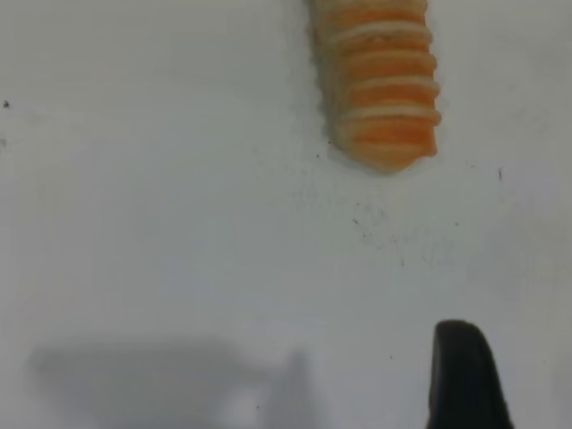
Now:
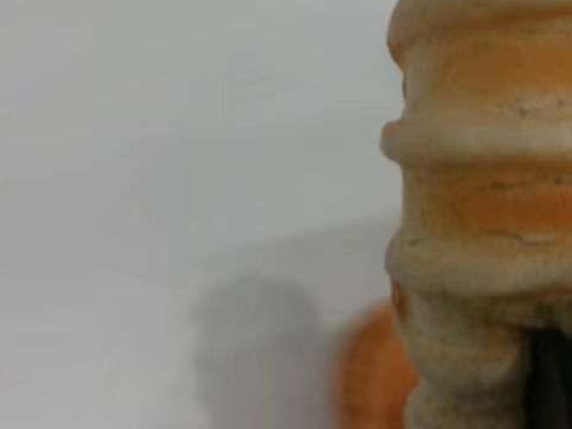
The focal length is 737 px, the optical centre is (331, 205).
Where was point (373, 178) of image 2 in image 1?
out of view
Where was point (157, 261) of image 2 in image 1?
out of view
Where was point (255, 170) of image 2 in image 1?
out of view
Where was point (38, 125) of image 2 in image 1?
out of view
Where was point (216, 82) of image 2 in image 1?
out of view
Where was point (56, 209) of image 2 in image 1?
out of view
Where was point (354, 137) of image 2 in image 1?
out of view
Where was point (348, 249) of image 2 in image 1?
out of view
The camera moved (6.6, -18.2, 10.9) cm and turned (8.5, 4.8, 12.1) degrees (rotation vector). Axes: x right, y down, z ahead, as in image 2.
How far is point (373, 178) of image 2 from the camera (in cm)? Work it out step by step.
In image 1: out of view, so can't triangulate
Estimated depth ≈ 43.6 cm
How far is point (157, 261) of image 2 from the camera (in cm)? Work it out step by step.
In image 1: out of view, so can't triangulate
Estimated depth ≈ 38.9 cm
